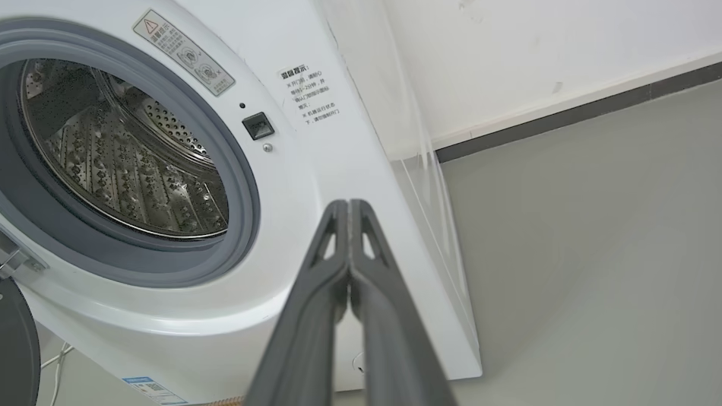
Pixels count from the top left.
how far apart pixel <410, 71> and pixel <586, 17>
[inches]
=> ~14.8 in.
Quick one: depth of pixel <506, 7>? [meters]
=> ~0.774 m.
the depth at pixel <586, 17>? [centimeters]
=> ~76.7 cm.
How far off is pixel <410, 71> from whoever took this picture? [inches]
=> ~34.8 in.
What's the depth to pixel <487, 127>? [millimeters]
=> ~944 mm.
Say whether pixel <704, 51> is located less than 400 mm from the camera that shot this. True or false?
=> False.
